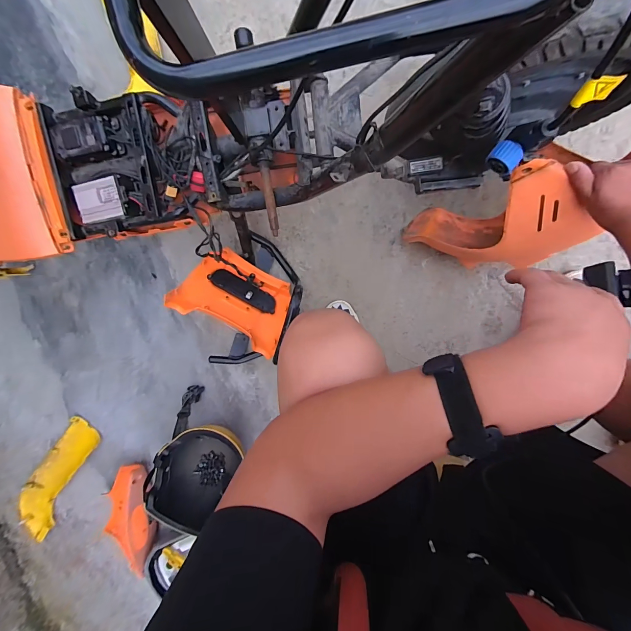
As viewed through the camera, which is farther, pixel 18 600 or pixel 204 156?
pixel 18 600

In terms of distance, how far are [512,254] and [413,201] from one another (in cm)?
26.0

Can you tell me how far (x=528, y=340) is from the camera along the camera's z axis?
21.0 cm

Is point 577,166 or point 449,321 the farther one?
point 449,321

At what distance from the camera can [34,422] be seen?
0.86 metres

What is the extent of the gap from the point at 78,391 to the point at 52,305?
0.813 feet

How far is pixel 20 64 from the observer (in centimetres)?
75.7

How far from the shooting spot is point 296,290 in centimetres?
58.5

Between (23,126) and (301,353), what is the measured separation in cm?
63.9

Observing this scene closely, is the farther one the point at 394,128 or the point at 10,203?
the point at 10,203

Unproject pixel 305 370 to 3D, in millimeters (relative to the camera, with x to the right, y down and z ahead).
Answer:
(-10, 50, 274)

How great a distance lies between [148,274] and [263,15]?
2.209ft

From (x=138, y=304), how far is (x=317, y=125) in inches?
25.01

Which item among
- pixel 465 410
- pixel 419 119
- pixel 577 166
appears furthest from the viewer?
pixel 577 166

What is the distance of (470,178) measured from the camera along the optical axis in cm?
49.2

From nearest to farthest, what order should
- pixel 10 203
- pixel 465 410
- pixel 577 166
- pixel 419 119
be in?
pixel 465 410 → pixel 419 119 → pixel 577 166 → pixel 10 203

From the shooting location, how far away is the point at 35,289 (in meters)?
0.81

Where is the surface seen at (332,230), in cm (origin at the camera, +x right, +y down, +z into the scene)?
(4.0, -20.7, 72.9)

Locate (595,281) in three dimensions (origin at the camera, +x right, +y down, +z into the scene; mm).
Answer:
(359, -44, 385)

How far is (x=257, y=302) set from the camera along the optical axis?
0.70 meters

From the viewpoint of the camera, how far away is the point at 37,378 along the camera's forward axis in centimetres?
85.3

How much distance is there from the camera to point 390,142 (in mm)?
291

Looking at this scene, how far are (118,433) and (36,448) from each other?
0.963 feet
